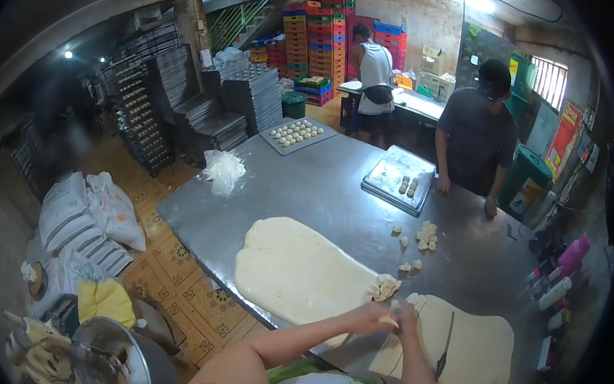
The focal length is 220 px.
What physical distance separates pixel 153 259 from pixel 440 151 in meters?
2.44

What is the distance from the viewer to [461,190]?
104.0cm

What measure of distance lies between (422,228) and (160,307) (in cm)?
194.2

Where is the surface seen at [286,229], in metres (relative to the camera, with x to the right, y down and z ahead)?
(-0.084, 0.155, 0.893)

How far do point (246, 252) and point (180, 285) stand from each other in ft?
3.94

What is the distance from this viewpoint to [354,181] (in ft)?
3.74

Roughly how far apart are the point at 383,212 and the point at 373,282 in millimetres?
382

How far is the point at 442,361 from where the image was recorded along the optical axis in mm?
469

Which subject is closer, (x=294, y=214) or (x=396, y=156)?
(x=294, y=214)

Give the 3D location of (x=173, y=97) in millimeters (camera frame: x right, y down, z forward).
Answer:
(-1454, -1065, 1912)

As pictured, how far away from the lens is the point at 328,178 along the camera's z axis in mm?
1153

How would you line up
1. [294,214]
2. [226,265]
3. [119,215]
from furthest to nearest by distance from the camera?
[119,215] → [294,214] → [226,265]

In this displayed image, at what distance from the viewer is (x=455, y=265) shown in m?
0.79

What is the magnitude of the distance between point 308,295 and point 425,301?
44.1 cm

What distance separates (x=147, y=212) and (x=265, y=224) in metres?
2.04

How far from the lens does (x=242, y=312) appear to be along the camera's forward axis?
1.38 meters

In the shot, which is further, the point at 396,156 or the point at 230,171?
the point at 396,156

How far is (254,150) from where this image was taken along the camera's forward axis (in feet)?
4.34

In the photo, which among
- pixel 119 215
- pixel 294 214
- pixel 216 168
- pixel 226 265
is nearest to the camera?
pixel 226 265

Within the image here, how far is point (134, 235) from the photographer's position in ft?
5.03

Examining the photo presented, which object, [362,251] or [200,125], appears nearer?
[362,251]

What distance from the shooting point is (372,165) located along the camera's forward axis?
3.997 ft

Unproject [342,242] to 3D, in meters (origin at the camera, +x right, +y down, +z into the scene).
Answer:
(0.146, 0.207, 0.872)
